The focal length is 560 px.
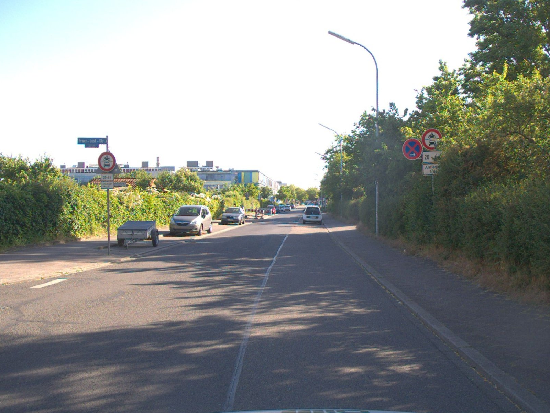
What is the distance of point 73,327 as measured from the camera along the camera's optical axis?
7.10m

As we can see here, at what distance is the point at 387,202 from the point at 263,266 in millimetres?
9935

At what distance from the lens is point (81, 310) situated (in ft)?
27.5

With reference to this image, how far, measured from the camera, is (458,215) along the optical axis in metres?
12.6

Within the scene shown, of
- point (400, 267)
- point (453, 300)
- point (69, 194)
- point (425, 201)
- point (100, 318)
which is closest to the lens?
point (100, 318)

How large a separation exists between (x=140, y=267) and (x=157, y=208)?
2220cm

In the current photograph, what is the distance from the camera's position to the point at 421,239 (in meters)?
16.5

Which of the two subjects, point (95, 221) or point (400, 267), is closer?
point (400, 267)

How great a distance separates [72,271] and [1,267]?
190 cm

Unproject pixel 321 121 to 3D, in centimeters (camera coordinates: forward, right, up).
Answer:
(5471, 463, 798)

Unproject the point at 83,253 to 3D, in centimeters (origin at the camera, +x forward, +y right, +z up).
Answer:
(1716, -584, -135)

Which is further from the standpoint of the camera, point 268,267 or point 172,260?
point 172,260

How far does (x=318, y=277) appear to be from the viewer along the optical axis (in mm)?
11483

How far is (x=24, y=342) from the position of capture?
6431 mm

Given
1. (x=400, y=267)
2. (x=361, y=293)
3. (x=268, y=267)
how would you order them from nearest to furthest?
(x=361, y=293) → (x=400, y=267) → (x=268, y=267)

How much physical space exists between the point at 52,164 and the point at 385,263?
28917mm

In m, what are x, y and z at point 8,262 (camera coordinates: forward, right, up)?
(14.65, -6.90, -1.39)

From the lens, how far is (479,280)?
10.2 meters

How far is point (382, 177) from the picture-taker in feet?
86.9

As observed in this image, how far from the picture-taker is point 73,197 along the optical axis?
76.6ft

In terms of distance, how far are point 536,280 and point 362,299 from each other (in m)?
2.81

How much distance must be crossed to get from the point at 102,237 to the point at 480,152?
1639 centimetres

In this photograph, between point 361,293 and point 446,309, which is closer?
point 446,309
